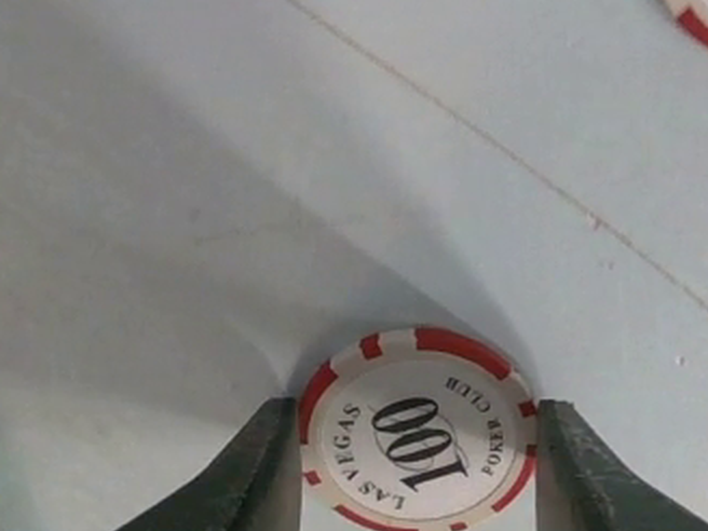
### Could you check if the spot at column 601, row 141 is closer to the camera than 0.09 meters?
Nope

### Could you check if the spot at column 646, row 154 is closer to the camera than 0.09 meters?
Nope

### Could you check if the spot at column 350, row 22 is closer to the camera than 0.3 meters?
Yep

### Could you check if the spot at column 160, row 413 is closer to the camera than 0.07 meters?
Nope

### Could you check if the spot at column 521, row 143 is closer to the camera than 0.07 meters?
Nope

### Could you check if the spot at column 286, row 514 is closer to the camera than 0.08 meters?
Nope

### Report the depth value at the spot at column 681, row 314.
The spot at column 681, row 314 sits about 0.143 meters away.

